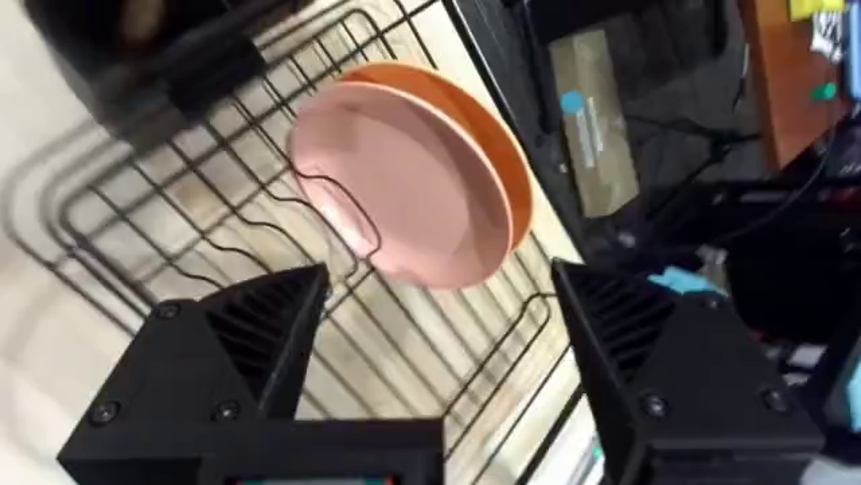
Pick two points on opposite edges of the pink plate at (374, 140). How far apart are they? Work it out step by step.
Physical size ≈ 17.0 cm
Edge pixels: (315, 97), (492, 274)
Apparent size = √((492 − 315)² + (274 − 97)²) = 250 px
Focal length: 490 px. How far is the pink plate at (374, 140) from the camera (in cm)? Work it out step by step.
Depth = focal length × physical size ÷ apparent size = 490 × 17.0 ÷ 250 = 33.3 cm
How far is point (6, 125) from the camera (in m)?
0.294
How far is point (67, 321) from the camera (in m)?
0.315
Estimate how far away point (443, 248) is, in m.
0.375
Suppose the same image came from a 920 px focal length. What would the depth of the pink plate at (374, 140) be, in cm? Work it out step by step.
Depth = focal length × physical size ÷ apparent size = 920 × 17.0 ÷ 250 = 62.6 cm
